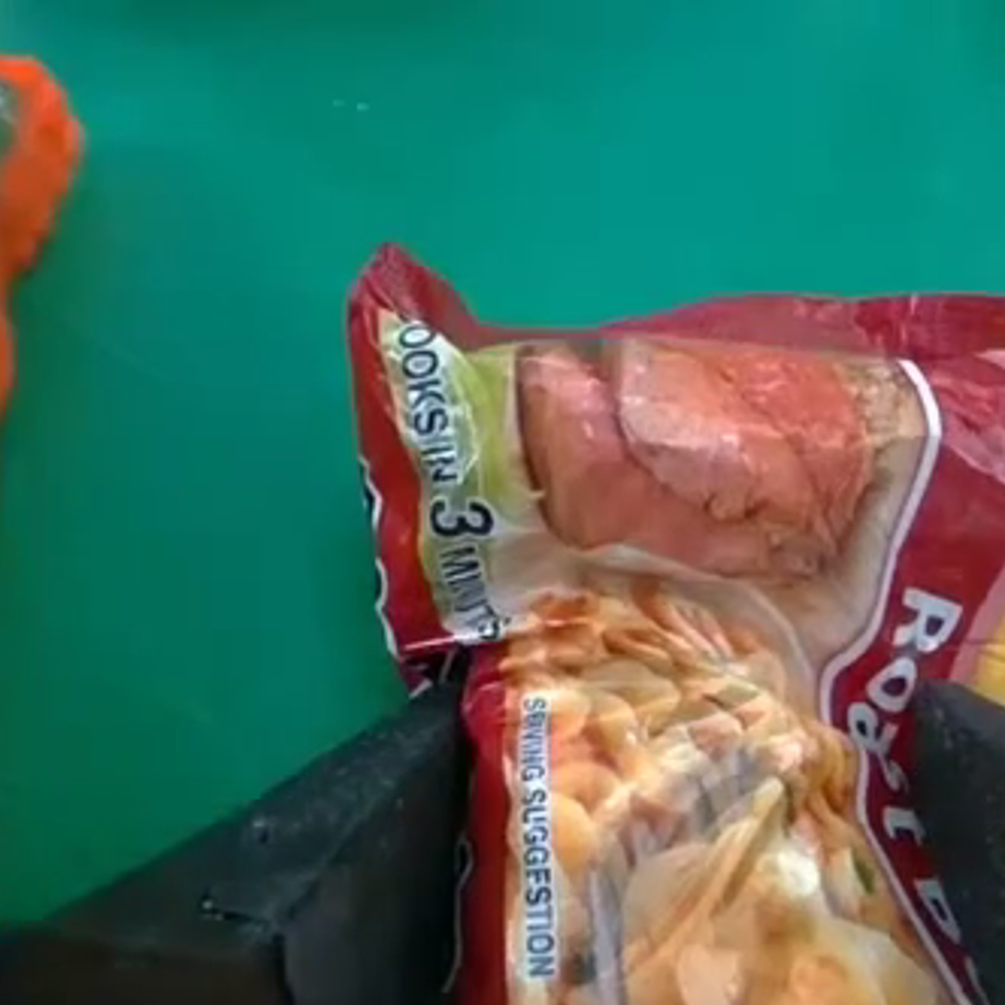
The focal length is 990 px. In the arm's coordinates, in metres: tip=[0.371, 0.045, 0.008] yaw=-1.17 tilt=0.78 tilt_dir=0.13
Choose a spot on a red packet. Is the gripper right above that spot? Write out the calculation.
Red packet: at (749, 606)
Where the gripper would land: (698, 725)
Gap right in the image ≈ -0.001 m
Gap up in the image ≈ 0.009 m
Image right, in the arm's axes = (cos(yaw), sin(yaw)) = (cos(-1.17), sin(-1.17)) = (0.390, -0.921)
Image up, in the arm's axes = (-sin(yaw), cos(yaw)) = (0.921, 0.390)
Move = gap right × image right + gap up × image up = -0.001 × (0.390, -0.921) + 0.009 × (0.921, 0.390) = (0.008, 0.004) m
Goal = tip + move = (0.371, 0.045) + (0.008, 0.004) = (0.379, 0.049) m
Distance to move = √(0.008² + 0.004²) = 0.009 m
Lined up (within 0.02 m)? 0.009 < 0.02, so yes
